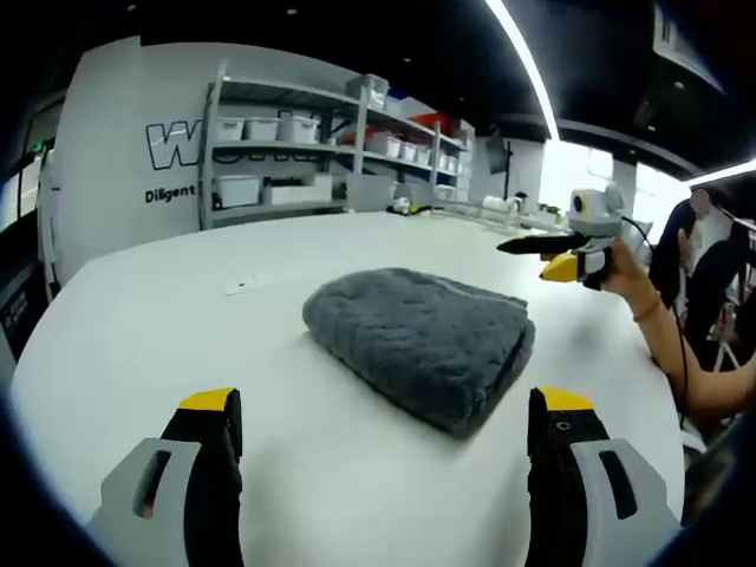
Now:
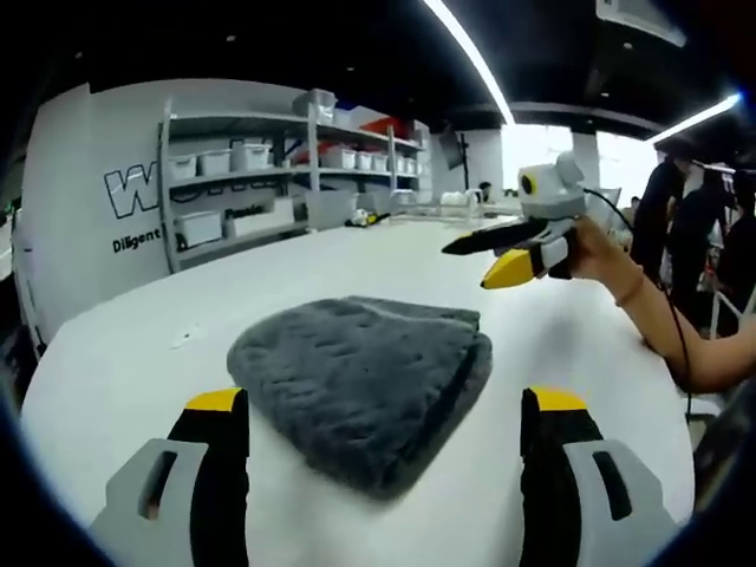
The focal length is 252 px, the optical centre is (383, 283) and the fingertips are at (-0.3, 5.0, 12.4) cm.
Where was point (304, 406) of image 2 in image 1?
[402, 349]
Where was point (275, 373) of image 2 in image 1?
[367, 321]
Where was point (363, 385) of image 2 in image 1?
[451, 338]
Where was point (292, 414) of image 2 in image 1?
[390, 355]
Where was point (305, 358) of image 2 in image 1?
[396, 311]
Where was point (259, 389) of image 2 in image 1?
[350, 333]
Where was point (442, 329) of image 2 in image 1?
[505, 306]
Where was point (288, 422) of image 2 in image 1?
[386, 361]
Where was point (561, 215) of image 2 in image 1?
[602, 234]
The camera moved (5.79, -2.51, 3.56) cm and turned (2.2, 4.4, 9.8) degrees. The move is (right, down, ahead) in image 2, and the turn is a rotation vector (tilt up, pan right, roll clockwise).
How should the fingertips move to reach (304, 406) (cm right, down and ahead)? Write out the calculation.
In image 1: (402, 349)
Lens distortion: too large to triangulate
Estimated depth ≈ 13.7 cm
Right of the camera ≈ -4.9 cm
Down from the camera ≈ 7.7 cm
Offset = (right, down, depth) − fingertips = (-4.9, 7.7, 13.7) − (-0.3, 5.0, 12.4) = (-4.6, 2.7, 1.3) cm
If I closed now, would that point be between the fingertips? no
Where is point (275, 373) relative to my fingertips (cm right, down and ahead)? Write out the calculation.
In image 1: (367, 321)
Lens distortion: too large to triangulate
Estimated depth ≈ 16.5 cm
Right of the camera ≈ -7.9 cm
Down from the camera ≈ 6.7 cm
Offset = (right, down, depth) − fingertips = (-7.9, 6.7, 16.5) − (-0.3, 5.0, 12.4) = (-7.6, 1.7, 4.1) cm
If I closed now, would that point be between the fingertips? no
